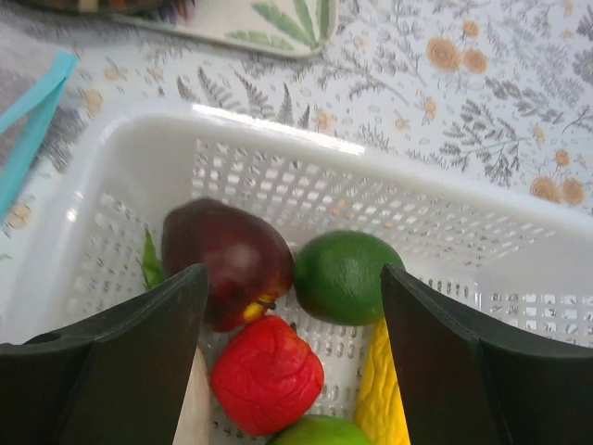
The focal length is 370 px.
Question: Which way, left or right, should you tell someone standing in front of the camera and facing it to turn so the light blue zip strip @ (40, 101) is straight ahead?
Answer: Right

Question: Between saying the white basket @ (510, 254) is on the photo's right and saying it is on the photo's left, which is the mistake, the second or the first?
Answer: The second

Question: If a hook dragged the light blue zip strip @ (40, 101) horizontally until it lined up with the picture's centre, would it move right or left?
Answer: Right

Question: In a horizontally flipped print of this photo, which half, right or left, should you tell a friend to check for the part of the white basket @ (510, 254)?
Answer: Left

